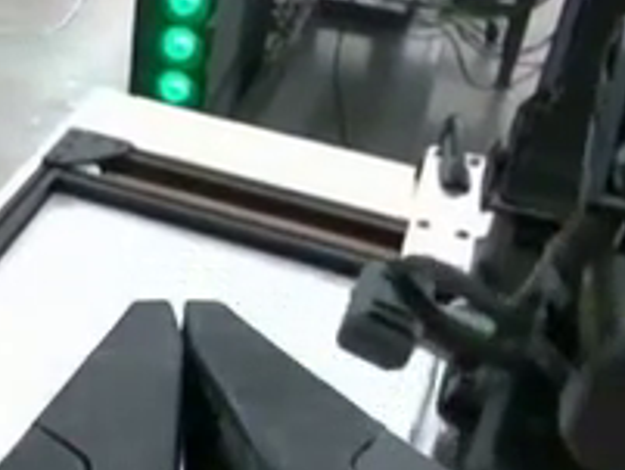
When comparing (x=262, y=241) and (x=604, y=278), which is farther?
(x=262, y=241)

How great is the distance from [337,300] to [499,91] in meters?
2.155

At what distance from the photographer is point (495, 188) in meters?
0.734

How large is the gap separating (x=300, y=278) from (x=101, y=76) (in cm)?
218.0

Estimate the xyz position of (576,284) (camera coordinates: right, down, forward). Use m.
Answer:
(0.100, 0.019, 0.426)

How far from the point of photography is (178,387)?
83mm

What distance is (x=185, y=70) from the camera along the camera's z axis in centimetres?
242.0

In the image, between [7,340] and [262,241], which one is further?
[262,241]

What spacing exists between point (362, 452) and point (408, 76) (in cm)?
282.6

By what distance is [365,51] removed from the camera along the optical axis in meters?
2.921

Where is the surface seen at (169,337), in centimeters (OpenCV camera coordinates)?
(-1.3, 0.9, 9.3)

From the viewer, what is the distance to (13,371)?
0.657m

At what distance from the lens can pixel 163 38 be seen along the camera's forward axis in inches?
94.59

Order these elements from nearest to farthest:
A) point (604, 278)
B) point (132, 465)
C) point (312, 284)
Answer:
point (132, 465), point (604, 278), point (312, 284)

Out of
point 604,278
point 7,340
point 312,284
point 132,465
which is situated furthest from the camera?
point 312,284

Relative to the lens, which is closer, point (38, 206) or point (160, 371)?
point (160, 371)

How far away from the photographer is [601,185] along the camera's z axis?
389 mm

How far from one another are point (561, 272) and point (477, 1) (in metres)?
2.640

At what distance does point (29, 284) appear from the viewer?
0.728 m

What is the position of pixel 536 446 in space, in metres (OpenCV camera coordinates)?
(0.086, 0.084, 0.435)

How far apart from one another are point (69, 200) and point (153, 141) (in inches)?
4.63

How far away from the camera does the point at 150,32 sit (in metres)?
2.413
